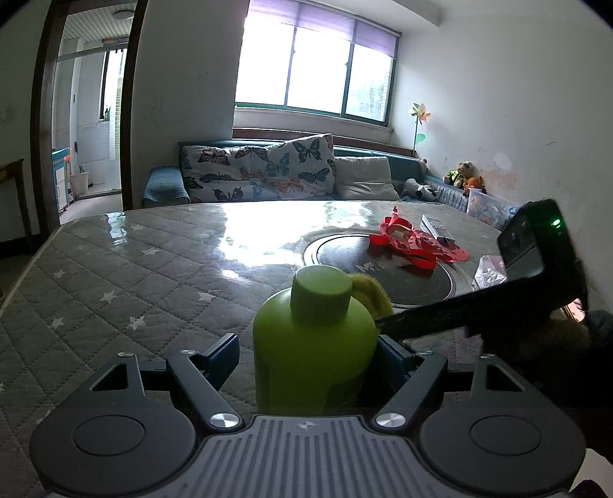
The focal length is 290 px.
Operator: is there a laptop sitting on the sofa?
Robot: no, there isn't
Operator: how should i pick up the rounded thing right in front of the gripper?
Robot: close the jaws gently around its wide middle and keep it upright as you lift.
Operator: Can you estimate how far the green bottle at <314, 345> is from the spot at pixel <495, 362>?
Robot: Estimated: 6.7 centimeters.
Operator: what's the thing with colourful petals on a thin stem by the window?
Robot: a toy pinwheel
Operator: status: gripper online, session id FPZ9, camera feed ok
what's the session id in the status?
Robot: the session id is FPZ9.
Operator: distance camera the spot at pixel <107, 210>
Robot: Somewhere near 231.5 centimeters.
Operator: Kindly provide the distance between the spot at <134, 268> and the spot at pixel <364, 30>.
Robot: 350.9 centimeters or so.
